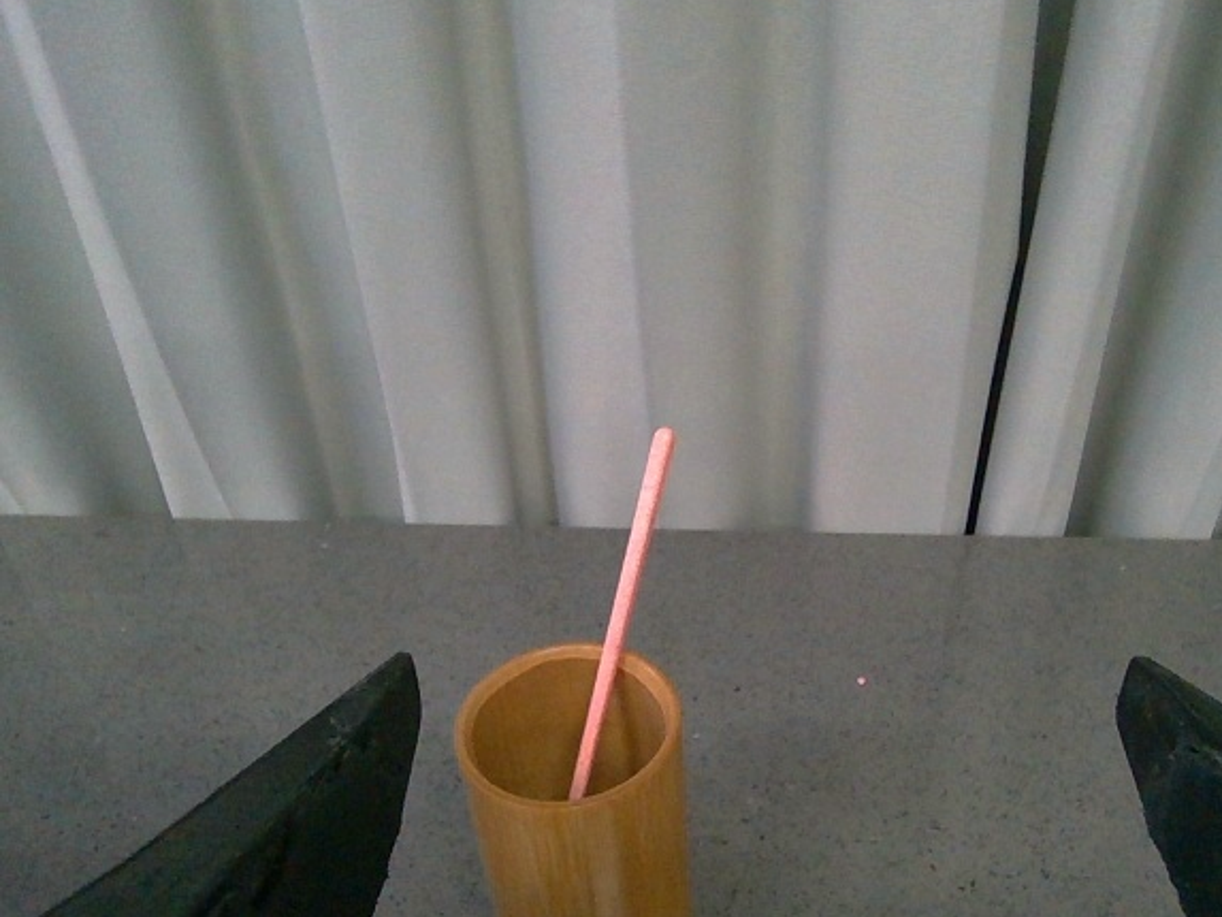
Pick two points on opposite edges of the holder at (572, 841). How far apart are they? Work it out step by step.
Actual size ≈ 7.4 cm
Edge pixels: (473, 822), (684, 813)
Size in the image = √((684 - 473)² + (822 - 813)²) = 211 px
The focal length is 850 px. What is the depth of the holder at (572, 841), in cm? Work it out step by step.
Depth = focal length × actual size / size in the image = 850 × 7.4 / 211 = 29.8 cm
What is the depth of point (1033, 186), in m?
0.55
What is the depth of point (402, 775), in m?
0.10
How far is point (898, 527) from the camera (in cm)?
65.0
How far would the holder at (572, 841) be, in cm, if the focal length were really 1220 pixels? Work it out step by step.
Depth = focal length × actual size / size in the image = 1220 × 7.4 / 211 = 42.8 cm
